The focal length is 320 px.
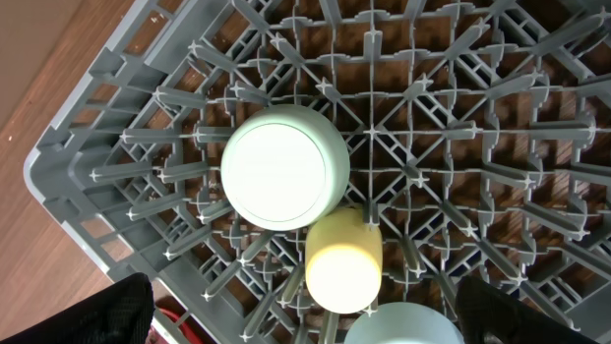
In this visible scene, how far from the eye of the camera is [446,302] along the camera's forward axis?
0.32 meters

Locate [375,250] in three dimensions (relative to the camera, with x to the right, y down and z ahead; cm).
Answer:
(5.6, 6.3, 25.6)

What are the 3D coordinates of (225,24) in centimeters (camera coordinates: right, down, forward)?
(-8.9, -16.6, 35.7)

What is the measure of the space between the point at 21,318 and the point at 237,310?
35.6cm

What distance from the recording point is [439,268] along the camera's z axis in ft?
1.08

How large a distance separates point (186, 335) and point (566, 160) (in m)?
0.46

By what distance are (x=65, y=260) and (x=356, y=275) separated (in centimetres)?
42.7

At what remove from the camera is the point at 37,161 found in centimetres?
31.1

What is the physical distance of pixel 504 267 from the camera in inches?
11.91

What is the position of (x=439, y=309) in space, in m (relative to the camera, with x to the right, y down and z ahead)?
(0.141, 0.145, 0.335)

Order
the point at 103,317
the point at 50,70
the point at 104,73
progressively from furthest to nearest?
the point at 50,70 > the point at 104,73 > the point at 103,317

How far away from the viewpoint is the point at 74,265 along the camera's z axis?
0.44 metres

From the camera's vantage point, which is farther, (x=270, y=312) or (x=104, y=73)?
(x=270, y=312)

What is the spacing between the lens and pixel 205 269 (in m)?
0.38

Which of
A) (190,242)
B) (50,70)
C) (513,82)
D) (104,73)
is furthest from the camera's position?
(50,70)

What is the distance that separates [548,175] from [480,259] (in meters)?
0.11

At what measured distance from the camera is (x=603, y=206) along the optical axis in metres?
0.30

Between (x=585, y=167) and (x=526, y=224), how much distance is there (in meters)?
0.07

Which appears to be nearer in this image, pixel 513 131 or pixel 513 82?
pixel 513 82

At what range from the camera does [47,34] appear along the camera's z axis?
404 mm

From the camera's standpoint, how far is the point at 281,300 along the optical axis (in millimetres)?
283

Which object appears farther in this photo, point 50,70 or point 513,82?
point 50,70

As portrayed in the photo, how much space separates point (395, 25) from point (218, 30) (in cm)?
19.2
